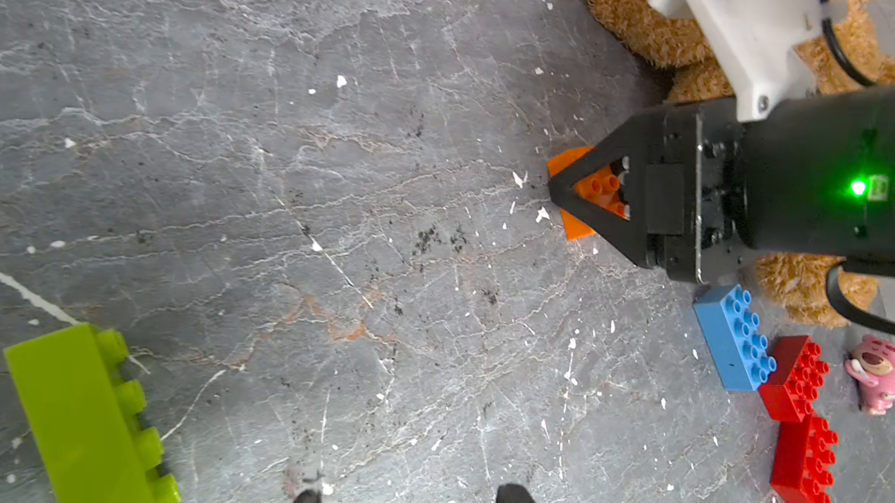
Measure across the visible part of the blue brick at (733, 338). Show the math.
Real size ≈ 3.6 cm
Opposite edges: (708, 348), (758, 329)
Size in the image = sqrt((758 - 708)^2 + (348 - 329)^2) = 53 px
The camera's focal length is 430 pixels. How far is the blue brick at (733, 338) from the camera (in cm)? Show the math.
Distance from the camera = focal length * real size / size in the image = 430 * 3.6 / 53 = 29.2 cm
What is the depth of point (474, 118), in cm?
24.8
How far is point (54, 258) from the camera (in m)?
0.149
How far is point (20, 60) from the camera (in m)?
0.153
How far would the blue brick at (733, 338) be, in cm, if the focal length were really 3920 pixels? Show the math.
Distance from the camera = focal length * real size / size in the image = 3920 * 3.6 / 53 = 266.3 cm
